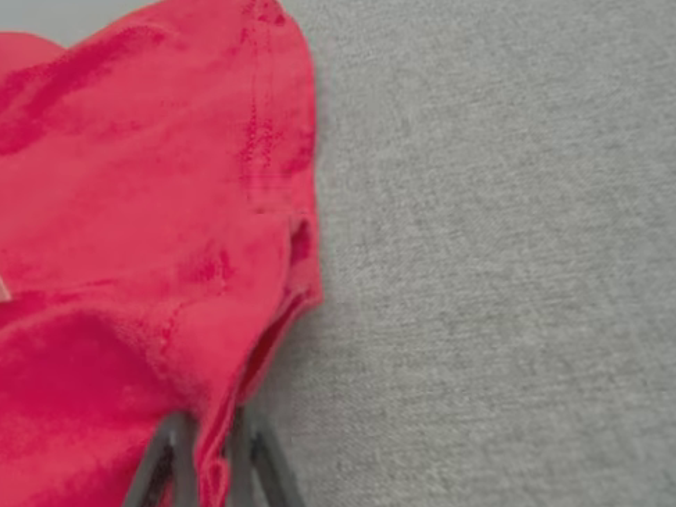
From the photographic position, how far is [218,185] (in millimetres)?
180

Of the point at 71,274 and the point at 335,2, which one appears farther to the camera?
the point at 335,2

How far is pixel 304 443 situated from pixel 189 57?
0.148 metres

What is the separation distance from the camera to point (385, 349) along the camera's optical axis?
0.140 meters

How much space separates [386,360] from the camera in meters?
0.137

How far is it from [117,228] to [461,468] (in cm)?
10.2

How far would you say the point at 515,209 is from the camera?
16.8 cm

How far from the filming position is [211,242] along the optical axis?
15.6cm

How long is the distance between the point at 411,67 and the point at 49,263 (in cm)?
12.3

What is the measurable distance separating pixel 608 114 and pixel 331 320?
0.310ft

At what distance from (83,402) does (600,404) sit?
9.5cm

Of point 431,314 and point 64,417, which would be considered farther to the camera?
point 431,314

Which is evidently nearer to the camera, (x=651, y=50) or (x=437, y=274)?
(x=437, y=274)

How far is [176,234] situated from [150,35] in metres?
0.099

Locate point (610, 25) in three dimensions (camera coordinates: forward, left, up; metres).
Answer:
(0.229, -0.077, 0.064)

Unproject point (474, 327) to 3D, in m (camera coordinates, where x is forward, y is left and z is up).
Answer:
(0.143, -0.026, -0.015)

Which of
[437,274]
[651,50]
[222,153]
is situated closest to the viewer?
[437,274]

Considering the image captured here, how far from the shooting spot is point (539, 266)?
0.505 feet

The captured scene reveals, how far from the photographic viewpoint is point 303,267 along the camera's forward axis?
0.151 metres

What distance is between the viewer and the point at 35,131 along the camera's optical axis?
0.216 meters

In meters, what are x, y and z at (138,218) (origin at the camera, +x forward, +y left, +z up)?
(0.172, 0.051, 0.009)

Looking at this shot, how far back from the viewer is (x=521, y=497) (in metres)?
0.116

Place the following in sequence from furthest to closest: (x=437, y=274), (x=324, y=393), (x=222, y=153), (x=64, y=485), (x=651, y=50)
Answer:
(x=651, y=50), (x=222, y=153), (x=437, y=274), (x=324, y=393), (x=64, y=485)
